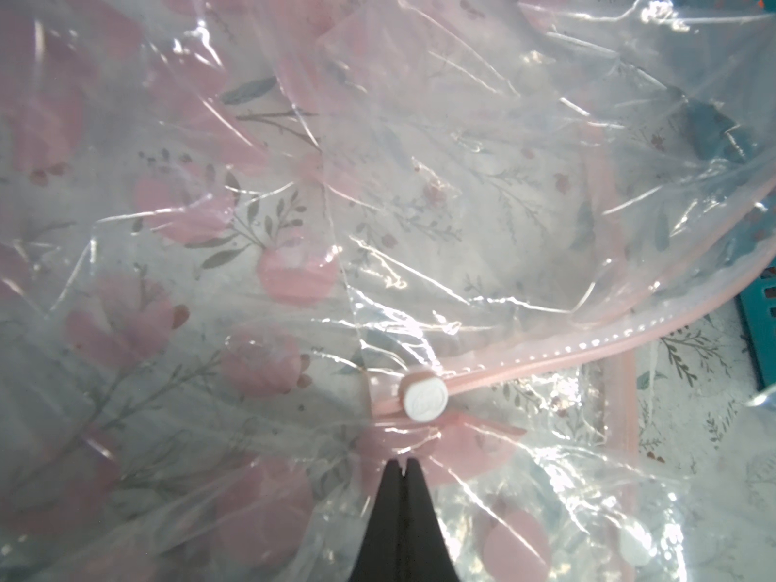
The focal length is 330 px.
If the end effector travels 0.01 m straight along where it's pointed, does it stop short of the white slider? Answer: Yep.
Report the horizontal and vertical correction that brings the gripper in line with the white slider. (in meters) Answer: 0.008 m to the right; 0.007 m up.
